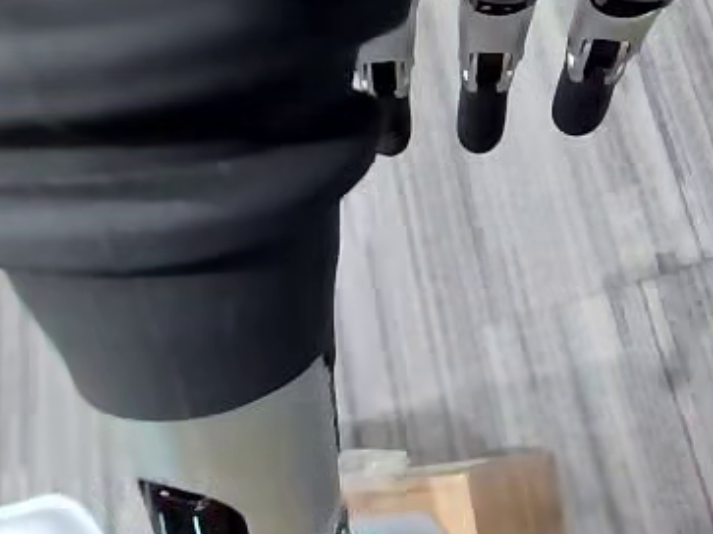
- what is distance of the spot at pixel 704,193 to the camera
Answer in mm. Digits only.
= 565
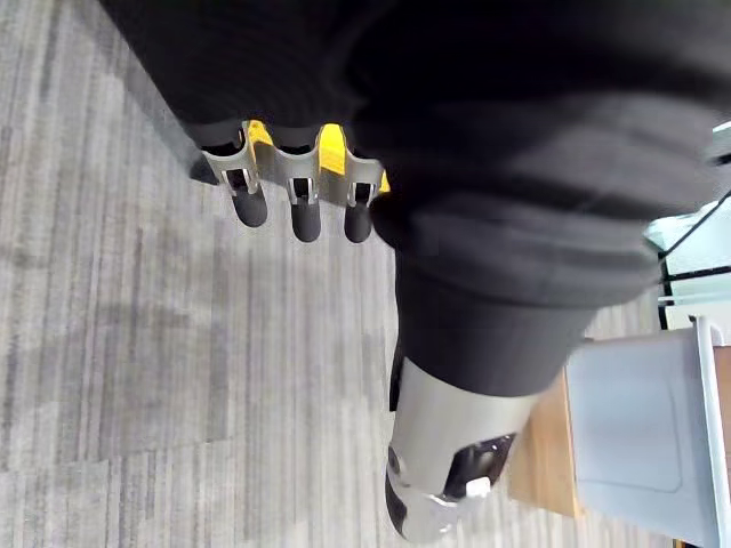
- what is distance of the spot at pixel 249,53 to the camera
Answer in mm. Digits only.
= 67
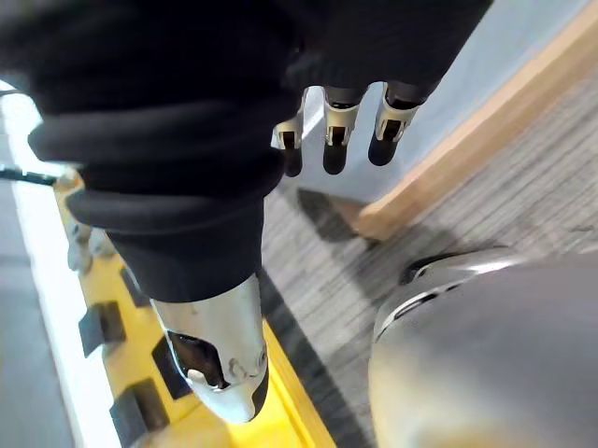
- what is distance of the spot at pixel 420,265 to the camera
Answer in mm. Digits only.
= 572
